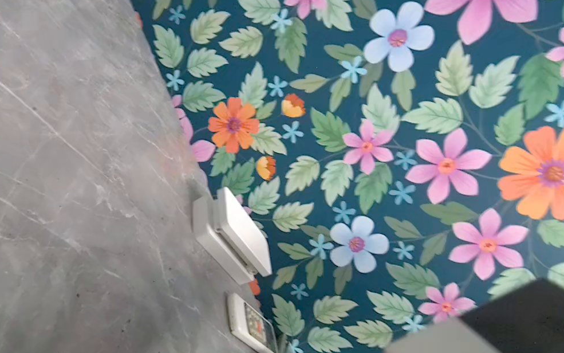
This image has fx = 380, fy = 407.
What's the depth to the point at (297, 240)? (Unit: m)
approx. 0.693 m
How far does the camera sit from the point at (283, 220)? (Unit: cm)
approx. 69.2 cm
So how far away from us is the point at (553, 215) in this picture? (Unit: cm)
approx. 64.2 cm
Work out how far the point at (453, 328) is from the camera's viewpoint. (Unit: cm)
approx. 11.0 cm
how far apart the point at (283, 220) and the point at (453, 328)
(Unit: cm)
approx. 58.5 cm
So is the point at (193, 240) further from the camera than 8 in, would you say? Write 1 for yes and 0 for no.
1
